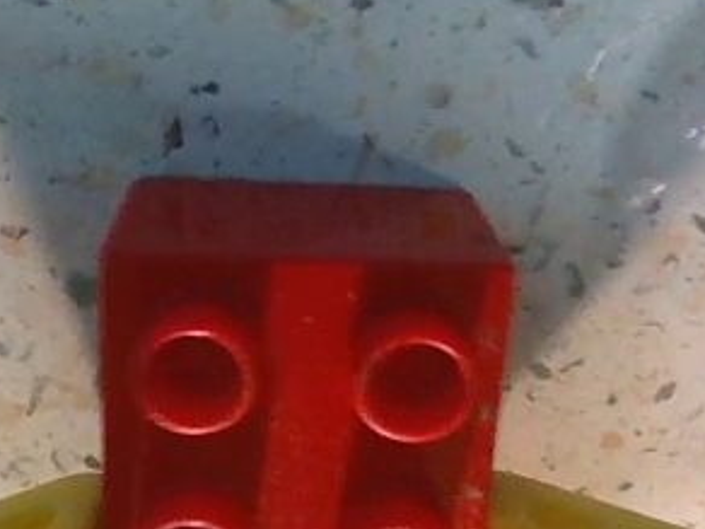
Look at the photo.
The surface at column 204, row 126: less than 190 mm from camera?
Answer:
yes
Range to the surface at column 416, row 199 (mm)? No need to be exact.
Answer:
Approximately 87 mm.
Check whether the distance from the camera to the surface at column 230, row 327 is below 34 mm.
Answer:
no
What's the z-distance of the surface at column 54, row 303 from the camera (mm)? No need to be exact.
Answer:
About 91 mm.
